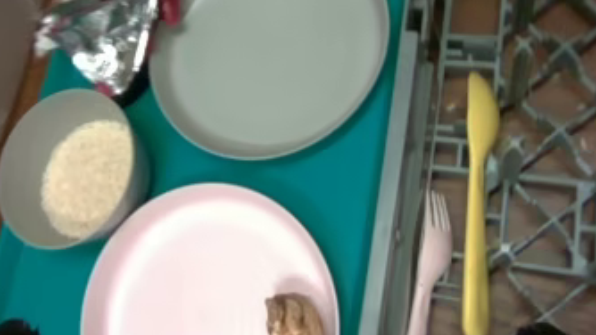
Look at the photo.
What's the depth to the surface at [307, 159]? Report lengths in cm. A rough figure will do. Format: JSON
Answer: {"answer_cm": 41}
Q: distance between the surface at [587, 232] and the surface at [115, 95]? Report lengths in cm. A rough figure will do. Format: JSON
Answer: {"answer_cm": 34}
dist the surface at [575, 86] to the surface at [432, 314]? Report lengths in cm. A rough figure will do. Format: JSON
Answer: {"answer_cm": 17}
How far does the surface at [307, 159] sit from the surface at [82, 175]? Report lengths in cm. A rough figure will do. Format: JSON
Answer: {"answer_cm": 18}
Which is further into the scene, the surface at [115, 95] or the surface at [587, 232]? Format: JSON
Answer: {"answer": "surface at [115, 95]"}
